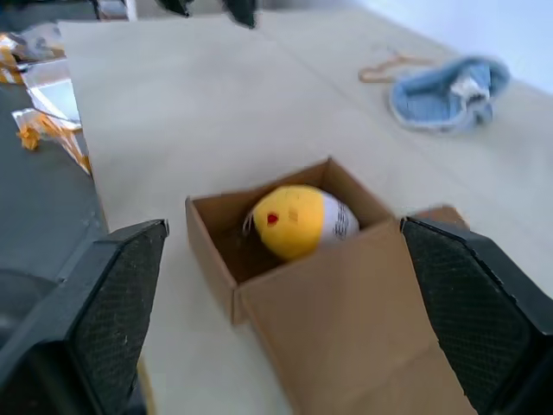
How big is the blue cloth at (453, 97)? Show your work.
Physical span ≈ 17.2 cm
Edges: (394, 116), (509, 80)
Apparent span = √((509 - 394)² + (116 - 80)²) = 121 px
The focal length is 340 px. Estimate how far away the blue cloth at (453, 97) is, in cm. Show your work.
Distance from the camera = focal length · physical span / apparent span = 340 · 17.2 / 121 = 48.3 cm
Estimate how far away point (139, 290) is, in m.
0.080
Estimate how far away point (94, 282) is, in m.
0.062
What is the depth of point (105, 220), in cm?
33.0
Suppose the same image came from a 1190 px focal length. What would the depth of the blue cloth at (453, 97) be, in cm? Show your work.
Distance from the camera = focal length · physical span / apparent span = 1190 · 17.2 / 121 = 169.2 cm
